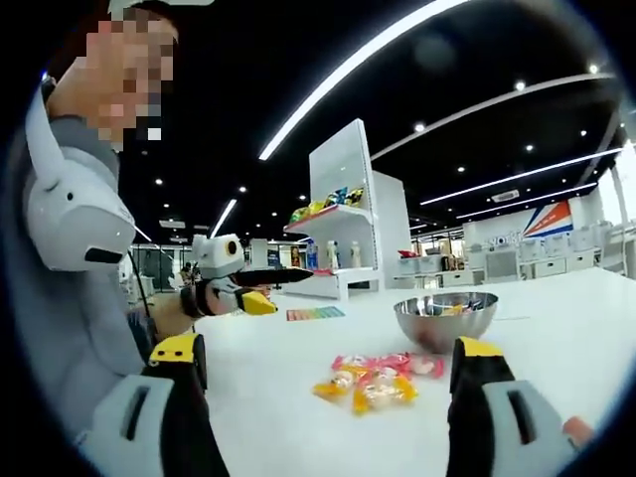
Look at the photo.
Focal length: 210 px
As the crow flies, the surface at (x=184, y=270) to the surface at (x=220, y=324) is 611 cm.
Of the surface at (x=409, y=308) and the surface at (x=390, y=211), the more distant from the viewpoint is the surface at (x=390, y=211).
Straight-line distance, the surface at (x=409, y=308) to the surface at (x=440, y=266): 243 cm.
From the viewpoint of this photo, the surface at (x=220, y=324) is 60 cm away.
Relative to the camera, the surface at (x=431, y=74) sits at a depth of 166 cm.
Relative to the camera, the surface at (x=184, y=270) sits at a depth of 522 cm.
